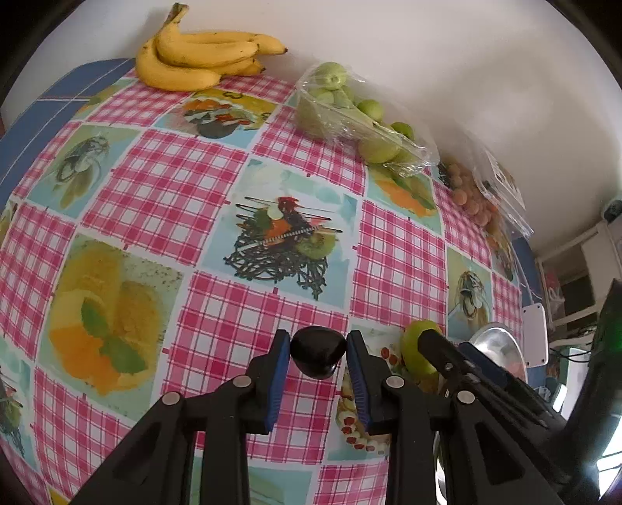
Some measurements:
The distance from the camera to the spot at pixel (x=365, y=227) is 22.7 cm.
The depth of the spot at pixel (x=509, y=367) is 23.7 cm.
The camera's distance to the spot at pixel (x=512, y=316) is greater than its distance to the spot at pixel (x=379, y=454) by 14.2 cm.
Of the spot at pixel (x=164, y=389) and the spot at pixel (x=304, y=103), the one nearer the lens is the spot at pixel (x=164, y=389).
Relative to the camera, the spot at pixel (x=289, y=456) sits at a depth of 13.4 cm.
A straight line from the spot at pixel (x=289, y=456) to the spot at pixel (x=365, y=227) would be 21.1 cm long.
